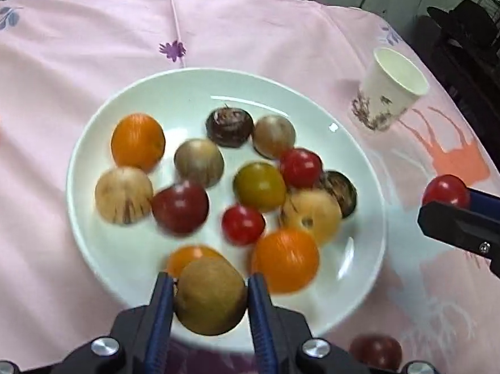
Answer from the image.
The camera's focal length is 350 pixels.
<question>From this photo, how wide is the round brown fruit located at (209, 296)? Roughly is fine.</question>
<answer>roughly 1 inch</answer>
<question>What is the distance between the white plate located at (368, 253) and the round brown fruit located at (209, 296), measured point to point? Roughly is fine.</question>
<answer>roughly 8 inches</answer>
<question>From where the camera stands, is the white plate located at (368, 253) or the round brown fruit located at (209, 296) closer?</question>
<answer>the round brown fruit</answer>
